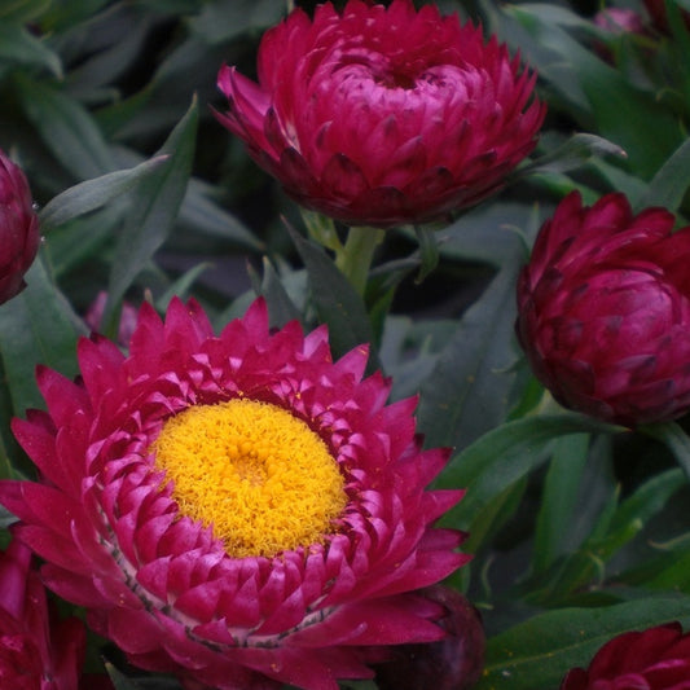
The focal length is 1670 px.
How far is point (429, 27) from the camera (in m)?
0.225
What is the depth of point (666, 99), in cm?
31.3
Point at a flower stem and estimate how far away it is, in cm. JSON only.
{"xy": [359, 254], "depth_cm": 23.9}
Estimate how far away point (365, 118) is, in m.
0.207
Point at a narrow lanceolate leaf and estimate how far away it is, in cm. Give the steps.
Pixel: (153, 211)
Opposite edges: (106, 328), (194, 100)
Size in pixels = sqrt((194 - 106)**2 + (328 - 100)**2) = 244 px
Actual size ~ 3.6 cm
Distance from the camera = focal length * actual size / size in pixels = 1670 * 3.6 / 244 = 24.6 cm
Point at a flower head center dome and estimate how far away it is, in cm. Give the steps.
Pixel: (253, 477)
Opposite edges: (162, 430), (333, 518)
Size in pixels = sqrt((333 - 162)**2 + (518 - 430)**2) = 192 px
Actual size ~ 2.2 cm
Distance from the camera = focal length * actual size / size in pixels = 1670 * 2.2 / 192 = 19.1 cm
